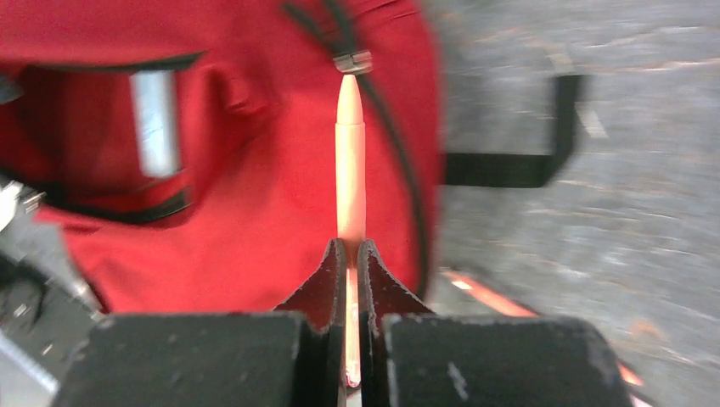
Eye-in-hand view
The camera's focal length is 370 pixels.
Input: Range to point [205, 118]? Answer in inches.
Output: 7.5
Input: farther from camera: point [384, 91] or point [669, 204]?
Output: point [669, 204]
Input: i need the depth for point [595, 177]
Answer in inches.
Output: 9.7
Input: I'd like the distance from the camera to point [615, 165]. Answer in inches.
Output: 9.5
Input: How far is point [533, 139] to point [595, 177]? Answer in inches.
Output: 1.9
